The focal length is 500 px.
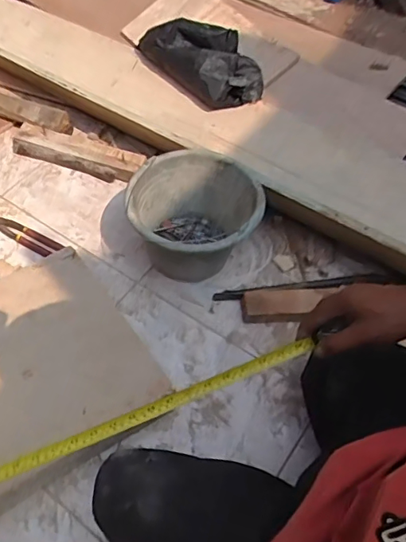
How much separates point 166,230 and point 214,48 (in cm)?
46.1

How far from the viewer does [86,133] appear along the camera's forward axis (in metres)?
1.240

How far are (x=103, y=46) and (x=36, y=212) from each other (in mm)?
499

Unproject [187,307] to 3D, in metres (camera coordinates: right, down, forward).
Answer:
(-0.036, 0.071, 0.969)

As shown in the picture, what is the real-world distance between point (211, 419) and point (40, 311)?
1.140ft

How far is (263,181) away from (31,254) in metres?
0.481

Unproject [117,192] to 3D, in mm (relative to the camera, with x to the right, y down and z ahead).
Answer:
(-200, -177, 1128)

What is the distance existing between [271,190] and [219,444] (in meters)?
0.471

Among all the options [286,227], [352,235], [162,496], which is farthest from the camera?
[286,227]

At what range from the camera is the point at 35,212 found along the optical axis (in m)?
1.078

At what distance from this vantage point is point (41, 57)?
1298mm

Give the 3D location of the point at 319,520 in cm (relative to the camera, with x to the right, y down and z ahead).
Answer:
(10.3, 23.0, 47.9)

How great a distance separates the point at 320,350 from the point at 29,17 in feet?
3.915

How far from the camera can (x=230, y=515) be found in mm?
595

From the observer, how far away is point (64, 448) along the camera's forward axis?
577mm

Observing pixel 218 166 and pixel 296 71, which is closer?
pixel 218 166

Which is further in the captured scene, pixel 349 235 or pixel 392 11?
pixel 392 11

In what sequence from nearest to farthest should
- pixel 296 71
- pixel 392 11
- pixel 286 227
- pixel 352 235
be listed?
pixel 352 235 → pixel 286 227 → pixel 296 71 → pixel 392 11

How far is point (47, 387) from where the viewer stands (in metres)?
0.768

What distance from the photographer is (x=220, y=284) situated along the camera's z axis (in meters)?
1.017

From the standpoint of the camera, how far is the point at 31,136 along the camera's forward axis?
1.157 m

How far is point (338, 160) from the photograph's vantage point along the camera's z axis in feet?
3.645
